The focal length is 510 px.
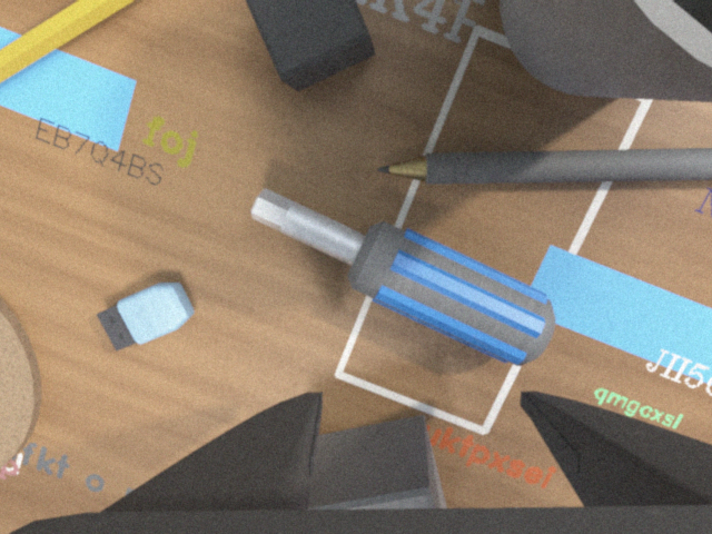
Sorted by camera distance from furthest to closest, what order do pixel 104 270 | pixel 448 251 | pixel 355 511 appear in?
pixel 104 270 > pixel 448 251 > pixel 355 511

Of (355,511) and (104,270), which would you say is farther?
(104,270)

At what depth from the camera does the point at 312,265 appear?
0.167m

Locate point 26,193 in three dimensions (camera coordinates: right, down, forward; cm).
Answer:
(-10.8, -2.4, 17.1)

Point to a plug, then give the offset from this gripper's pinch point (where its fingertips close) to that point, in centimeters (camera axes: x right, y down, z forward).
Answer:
(146, 315), offset (-8.6, -2.1, 2.5)

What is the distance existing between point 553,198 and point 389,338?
68 millimetres

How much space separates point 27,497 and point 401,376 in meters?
0.150

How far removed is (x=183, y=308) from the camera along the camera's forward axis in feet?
0.547

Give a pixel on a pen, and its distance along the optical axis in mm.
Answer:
(622,165), 143 mm

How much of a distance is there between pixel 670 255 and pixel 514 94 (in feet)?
0.228

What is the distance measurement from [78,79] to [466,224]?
0.424ft

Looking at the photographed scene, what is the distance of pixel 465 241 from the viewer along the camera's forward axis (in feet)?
0.528

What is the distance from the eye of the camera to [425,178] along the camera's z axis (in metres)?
0.151

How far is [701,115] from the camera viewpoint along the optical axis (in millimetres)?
147

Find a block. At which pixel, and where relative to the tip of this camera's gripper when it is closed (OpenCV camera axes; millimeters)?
[376, 468], offset (-12, 22, 7)

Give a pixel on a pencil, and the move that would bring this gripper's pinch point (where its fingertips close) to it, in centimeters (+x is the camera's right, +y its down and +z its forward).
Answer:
[2,66], offset (-12.4, -9.7, 1.3)

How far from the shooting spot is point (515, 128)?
15.2 centimetres

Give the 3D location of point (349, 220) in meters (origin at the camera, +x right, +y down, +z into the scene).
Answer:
(-0.002, -0.015, 0.163)

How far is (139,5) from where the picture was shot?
0.508ft

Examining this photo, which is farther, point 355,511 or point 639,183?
point 639,183

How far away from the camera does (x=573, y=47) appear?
9.2 centimetres

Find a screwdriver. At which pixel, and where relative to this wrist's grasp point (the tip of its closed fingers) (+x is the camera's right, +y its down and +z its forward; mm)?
(425,282), offset (1, -33, -1)
